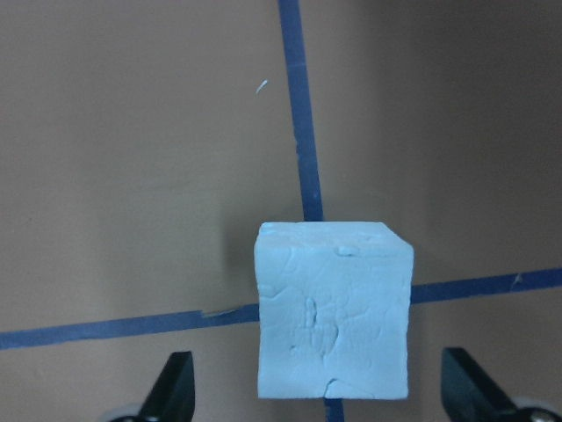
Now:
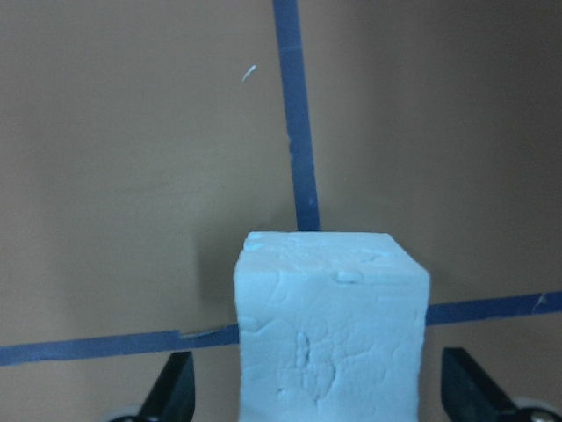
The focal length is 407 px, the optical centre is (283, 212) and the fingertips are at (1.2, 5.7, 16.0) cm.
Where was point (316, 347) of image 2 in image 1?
[322, 310]
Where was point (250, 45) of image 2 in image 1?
[262, 63]
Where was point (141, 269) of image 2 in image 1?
[169, 257]
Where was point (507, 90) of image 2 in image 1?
[485, 95]
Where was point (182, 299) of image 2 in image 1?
[204, 282]
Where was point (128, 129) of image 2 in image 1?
[158, 135]
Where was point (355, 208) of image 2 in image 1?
[353, 201]
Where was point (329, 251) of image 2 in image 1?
[332, 234]
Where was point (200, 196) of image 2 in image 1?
[220, 192]
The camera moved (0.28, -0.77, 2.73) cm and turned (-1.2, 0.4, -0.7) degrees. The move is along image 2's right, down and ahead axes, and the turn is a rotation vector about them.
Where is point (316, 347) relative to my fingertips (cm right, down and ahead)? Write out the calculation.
Same point in image 1: (322, 310)
Lens distortion: small
Without the rotation = (322, 310) rotated by (1.2, -0.4, 0.7) degrees = (318, 301)
Disparity in y = 301 - 347 = -46 px
Pixels from centre = 301 - 212 = 89 px
Depth = (focal length × move down - pixels from centre × move ahead) / disparity = (407 × (-0.77) - 89 × 2.73) / (-46) = (-313.39 - 242.97) / (-46) = -556.36 / (-46) = 12.1 cm
Right of the camera = (x - centre x) × depth / focal length = (316 - 283) × 12.1 / 407 = 1.0 cm
Down from the camera = (y - centre y) × depth / focal length = (347 - 212) × 12.1 / 407 = 4.0 cm
From the fingertips = (right, down, depth) - fingertips = (1.0, 4.0, 12.1) - (1.2, 5.7, 16.0) = (-0.2, -1.7, -3.9) cm
Between the fingers? no
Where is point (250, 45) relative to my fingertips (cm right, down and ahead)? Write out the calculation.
Same point in image 1: (262, 63)
Lens distortion: small
Without the rotation = (262, 63) rotated by (1.2, -0.4, 0.7) degrees = (261, 53)
Disparity in x = 261 - 250 = 11 px
Pixels from centre = 261 - 283 = -22 px
Depth = (focal length × move right - pixels from centre × move ahead) / disparity = (407 × 0.28 - (-22) × 2.73) / 11 = (113.96 - (-60.06)) / 11 = 174.02 / 11 = 15.8 cm
Right of the camera = (x - centre x) × depth / focal length = (250 - 283) × 15.8 / 407 = -1.3 cm
Down from the camera = (y - centre y) × depth / focal length = (45 - 212) × 15.8 / 407 = -6.5 cm
From the fingertips = (right, down, depth) - fingertips = (-1.3, -6.5, 15.8) - (1.2, 5.7, 16.0) = (-2.5, -12.2, -0.2) cm
Between the fingers? no
